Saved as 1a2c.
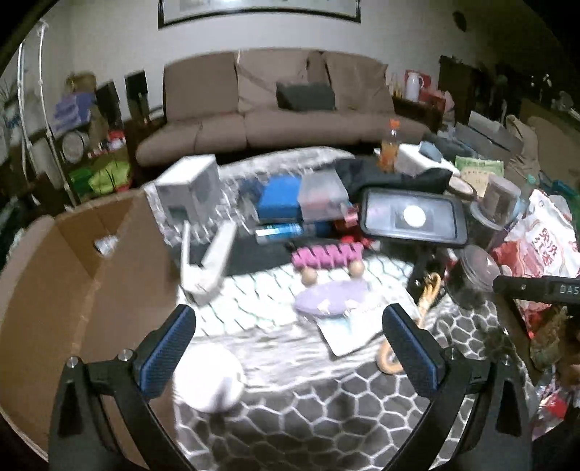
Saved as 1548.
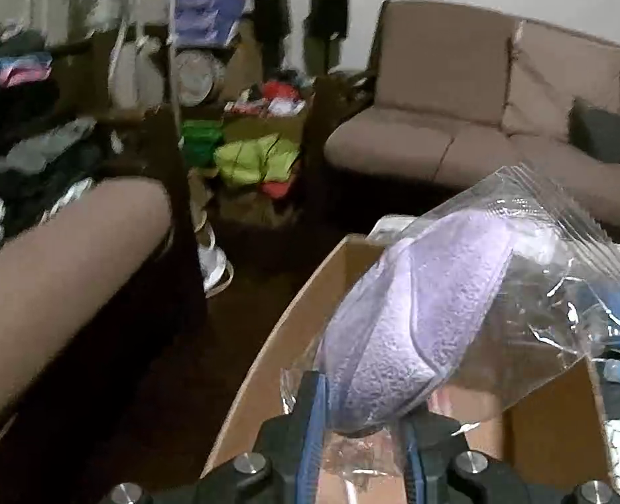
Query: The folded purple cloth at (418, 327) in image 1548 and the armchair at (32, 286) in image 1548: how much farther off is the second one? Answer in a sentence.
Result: The armchair at (32, 286) in image 1548 is farther from the camera than the folded purple cloth at (418, 327) in image 1548 by 0.44 m.
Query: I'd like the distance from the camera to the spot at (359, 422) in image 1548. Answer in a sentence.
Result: Along the camera's viewing axis, the spot at (359, 422) in image 1548 is 0.10 m out.
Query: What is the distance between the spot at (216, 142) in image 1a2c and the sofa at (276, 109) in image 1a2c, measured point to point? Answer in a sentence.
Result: A string stretched from the spot at (216, 142) in image 1a2c to the sofa at (276, 109) in image 1a2c would measure 0.55 m.
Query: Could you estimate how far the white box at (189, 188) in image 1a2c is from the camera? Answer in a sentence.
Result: By my estimate, the white box at (189, 188) in image 1a2c is 0.35 m from the camera.
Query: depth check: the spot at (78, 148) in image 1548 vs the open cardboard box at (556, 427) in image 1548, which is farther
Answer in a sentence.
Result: Of the spot at (78, 148) in image 1548 and the open cardboard box at (556, 427) in image 1548, the one sitting further away is the spot at (78, 148) in image 1548.
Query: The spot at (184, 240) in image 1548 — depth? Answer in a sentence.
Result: The z-distance from the camera to the spot at (184, 240) in image 1548 is 0.96 m.
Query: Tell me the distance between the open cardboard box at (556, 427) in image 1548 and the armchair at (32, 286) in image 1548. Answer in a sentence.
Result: A straight line from the open cardboard box at (556, 427) in image 1548 to the armchair at (32, 286) in image 1548 would be 0.68 m long.
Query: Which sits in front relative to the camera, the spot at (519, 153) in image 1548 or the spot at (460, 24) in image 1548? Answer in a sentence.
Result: Looking at the spot at (519, 153) in image 1548 and the spot at (460, 24) in image 1548, the camera sits closer to the spot at (519, 153) in image 1548.
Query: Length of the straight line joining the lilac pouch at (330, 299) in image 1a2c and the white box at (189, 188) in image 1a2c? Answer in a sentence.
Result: Going straight from the lilac pouch at (330, 299) in image 1a2c to the white box at (189, 188) in image 1a2c covers 0.29 m.
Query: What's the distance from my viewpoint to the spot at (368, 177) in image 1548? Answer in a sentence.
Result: The z-distance from the camera to the spot at (368, 177) in image 1548 is 1.26 m.
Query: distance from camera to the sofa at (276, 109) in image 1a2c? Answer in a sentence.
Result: The z-distance from the camera to the sofa at (276, 109) in image 1a2c is 1.29 m.
